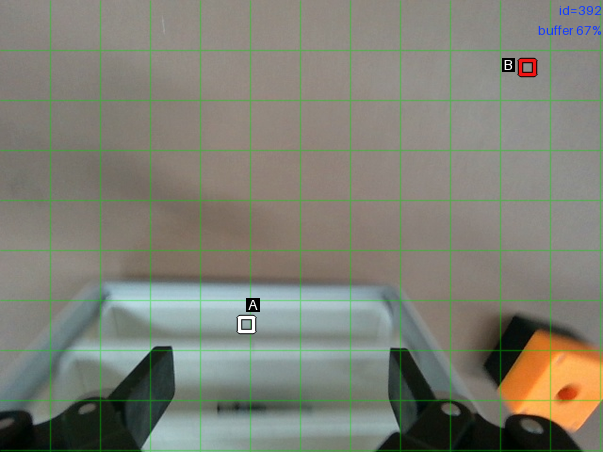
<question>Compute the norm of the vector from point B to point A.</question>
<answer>Straight-line distance, point B to point A: 32.5 centimeters.</answer>
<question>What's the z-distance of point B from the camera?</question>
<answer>The estimated depth of point B from the camera is 29.3 centimeters.</answer>
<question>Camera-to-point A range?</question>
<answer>Looking through the camera, point A is about 33.9 centimeters away.</answer>
